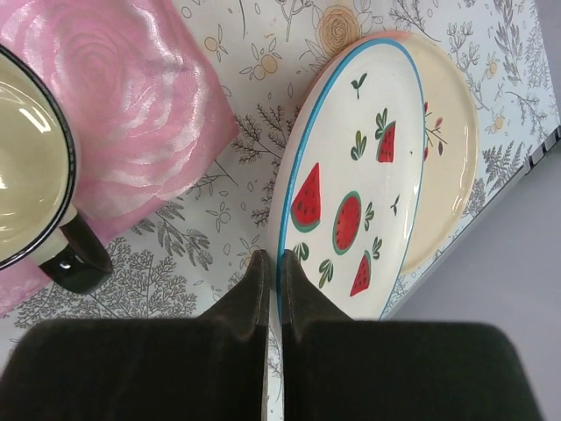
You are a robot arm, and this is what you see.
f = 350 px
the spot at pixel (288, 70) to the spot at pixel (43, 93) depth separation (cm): 12.9
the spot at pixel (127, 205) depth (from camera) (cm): 20.2
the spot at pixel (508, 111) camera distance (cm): 37.0
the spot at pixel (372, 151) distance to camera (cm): 20.4
